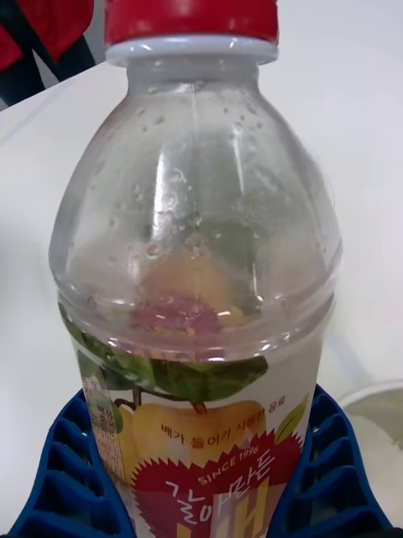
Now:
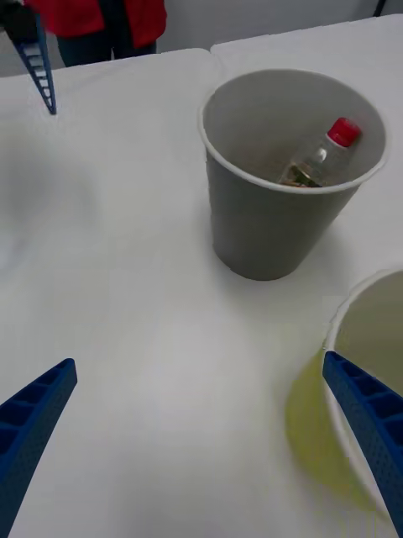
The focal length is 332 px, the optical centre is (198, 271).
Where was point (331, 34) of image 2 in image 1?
out of view
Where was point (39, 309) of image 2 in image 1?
[23, 393]
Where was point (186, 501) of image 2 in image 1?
out of view
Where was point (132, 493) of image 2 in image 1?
out of view
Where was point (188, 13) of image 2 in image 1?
out of view
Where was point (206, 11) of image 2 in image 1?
out of view
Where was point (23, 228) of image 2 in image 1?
out of view
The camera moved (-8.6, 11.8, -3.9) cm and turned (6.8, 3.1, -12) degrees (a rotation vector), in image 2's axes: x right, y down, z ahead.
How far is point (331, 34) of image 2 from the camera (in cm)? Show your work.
In image 1: out of view, so can't triangulate
Depth by eye ≈ 87.7 cm
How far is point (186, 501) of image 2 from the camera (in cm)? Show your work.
In image 1: out of view, so can't triangulate
Depth by eye ≈ 37.9 cm
